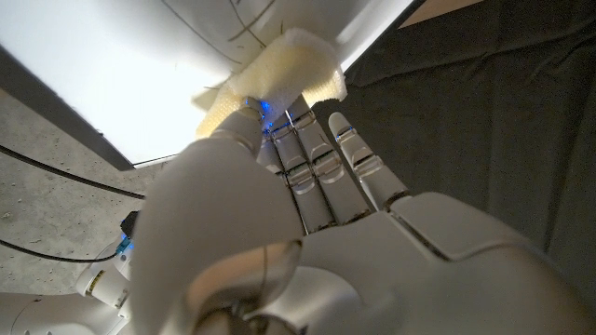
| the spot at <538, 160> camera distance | 36.0 cm |
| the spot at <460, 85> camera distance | 41.0 cm |
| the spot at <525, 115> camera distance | 35.4 cm |
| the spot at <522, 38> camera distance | 33.0 cm |
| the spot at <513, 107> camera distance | 36.2 cm |
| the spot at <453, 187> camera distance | 47.8 cm |
